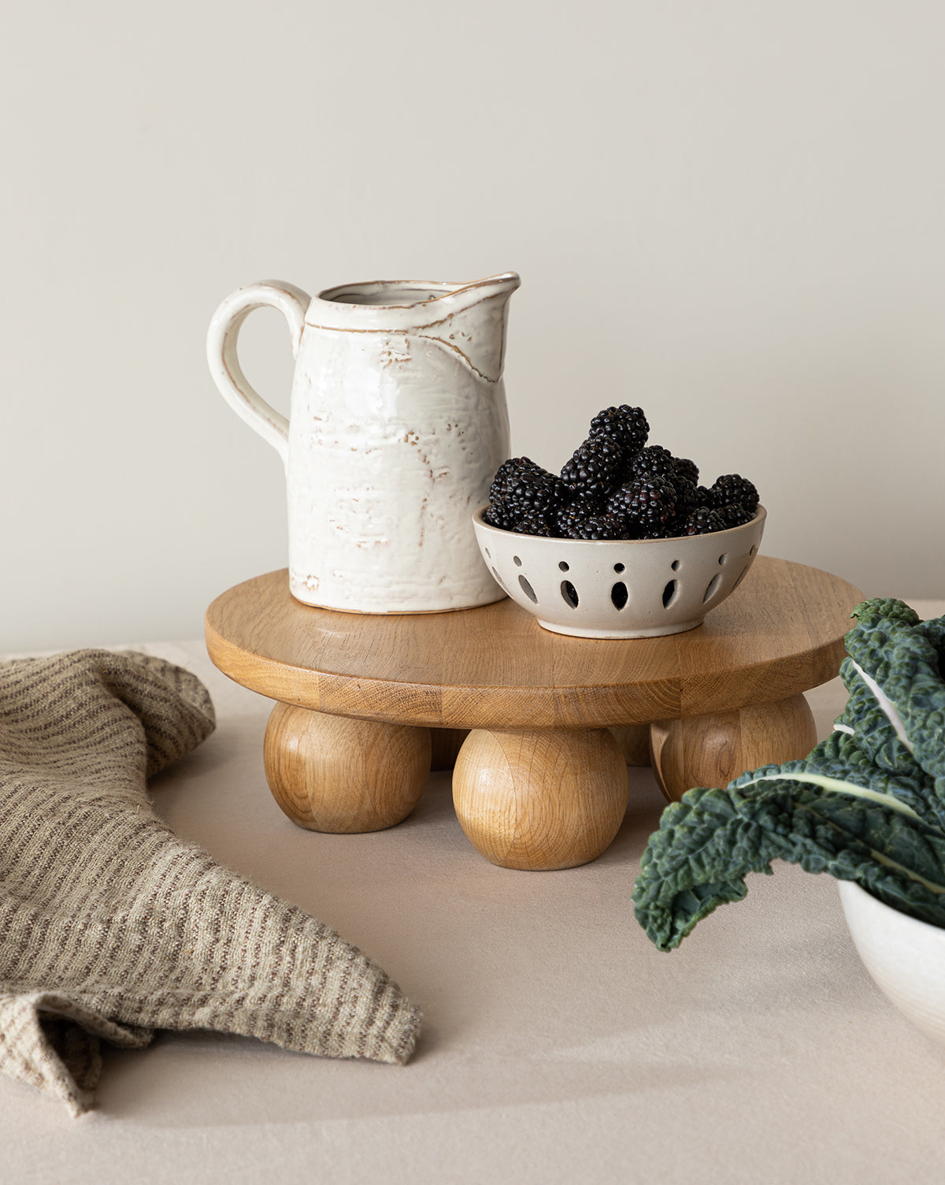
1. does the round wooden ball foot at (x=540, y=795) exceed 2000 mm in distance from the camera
No
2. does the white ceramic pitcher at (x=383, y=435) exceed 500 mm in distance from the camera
Yes
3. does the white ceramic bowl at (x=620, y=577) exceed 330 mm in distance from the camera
Yes
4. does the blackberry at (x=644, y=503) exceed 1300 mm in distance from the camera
No
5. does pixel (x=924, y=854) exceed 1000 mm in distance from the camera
No
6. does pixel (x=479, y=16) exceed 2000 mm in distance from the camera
No
